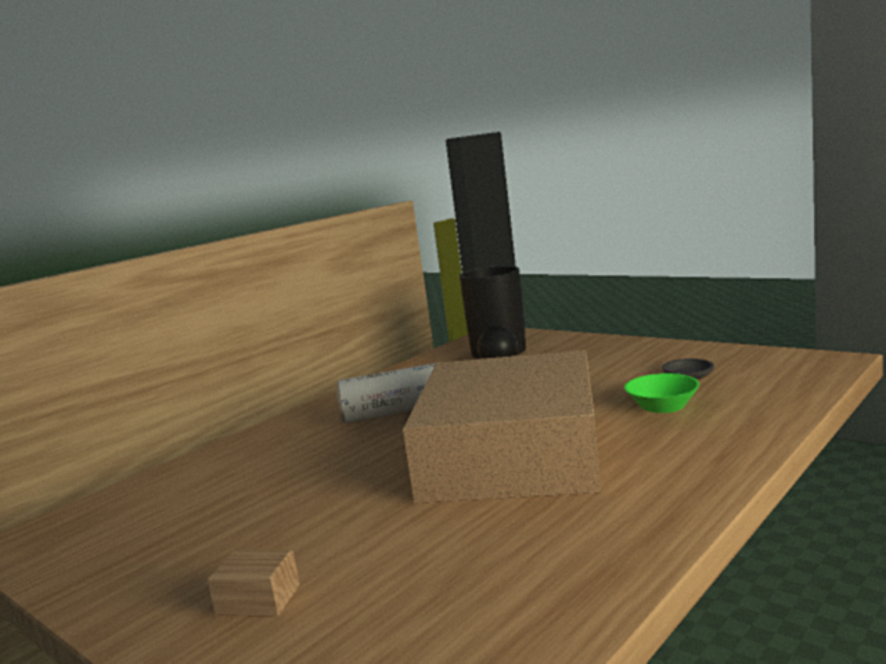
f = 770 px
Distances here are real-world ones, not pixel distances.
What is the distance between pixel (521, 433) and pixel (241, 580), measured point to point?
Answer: approximately 260 mm
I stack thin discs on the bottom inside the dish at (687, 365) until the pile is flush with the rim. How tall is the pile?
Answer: approximately 10 mm
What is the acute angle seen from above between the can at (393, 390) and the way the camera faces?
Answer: approximately 82 degrees
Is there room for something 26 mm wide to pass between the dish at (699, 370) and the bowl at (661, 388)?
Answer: yes
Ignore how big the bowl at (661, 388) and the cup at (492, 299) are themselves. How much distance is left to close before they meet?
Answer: approximately 263 mm
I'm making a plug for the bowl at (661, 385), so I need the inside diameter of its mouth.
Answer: approximately 76 mm
